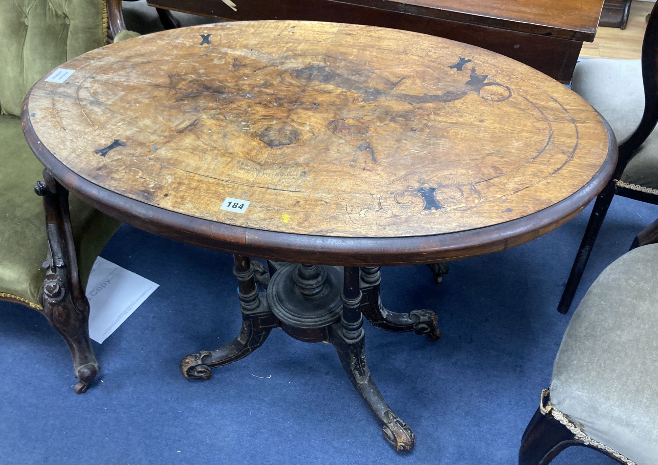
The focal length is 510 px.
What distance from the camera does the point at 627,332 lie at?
3.22 ft

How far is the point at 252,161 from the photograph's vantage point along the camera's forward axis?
99cm

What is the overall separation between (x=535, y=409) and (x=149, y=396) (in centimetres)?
115

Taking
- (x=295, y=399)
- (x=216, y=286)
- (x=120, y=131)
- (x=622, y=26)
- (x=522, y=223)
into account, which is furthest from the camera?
(x=622, y=26)

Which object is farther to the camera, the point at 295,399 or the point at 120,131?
the point at 295,399

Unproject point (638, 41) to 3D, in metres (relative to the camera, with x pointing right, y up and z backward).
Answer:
(2.06, 1.27, -3.41)

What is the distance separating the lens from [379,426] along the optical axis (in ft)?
4.80

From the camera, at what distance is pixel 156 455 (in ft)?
4.61

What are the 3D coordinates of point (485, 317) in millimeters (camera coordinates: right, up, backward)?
(539, -293, -1766)

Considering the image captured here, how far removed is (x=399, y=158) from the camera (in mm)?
1006

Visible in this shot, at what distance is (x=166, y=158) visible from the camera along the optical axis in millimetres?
986

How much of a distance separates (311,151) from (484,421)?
97 centimetres

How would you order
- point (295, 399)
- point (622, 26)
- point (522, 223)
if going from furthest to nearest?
point (622, 26) → point (295, 399) → point (522, 223)

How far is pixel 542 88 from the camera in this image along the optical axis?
1.24 metres

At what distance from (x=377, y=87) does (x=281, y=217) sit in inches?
22.1

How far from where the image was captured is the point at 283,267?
1.56m

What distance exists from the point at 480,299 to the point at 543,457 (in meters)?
0.81

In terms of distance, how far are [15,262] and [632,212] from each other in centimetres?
228

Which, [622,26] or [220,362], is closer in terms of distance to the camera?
[220,362]

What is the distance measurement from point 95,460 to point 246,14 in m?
1.66

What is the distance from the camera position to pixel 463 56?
4.59ft

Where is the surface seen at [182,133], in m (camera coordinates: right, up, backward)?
(-0.30, 0.21, -1.07)
